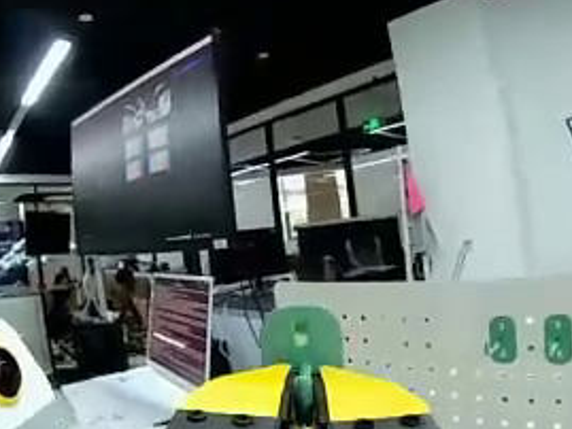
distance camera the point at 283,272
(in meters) 3.506 m
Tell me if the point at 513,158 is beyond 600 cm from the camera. no
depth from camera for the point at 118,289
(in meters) 4.803 m
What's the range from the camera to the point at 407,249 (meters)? 2.842 m
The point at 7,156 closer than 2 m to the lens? no
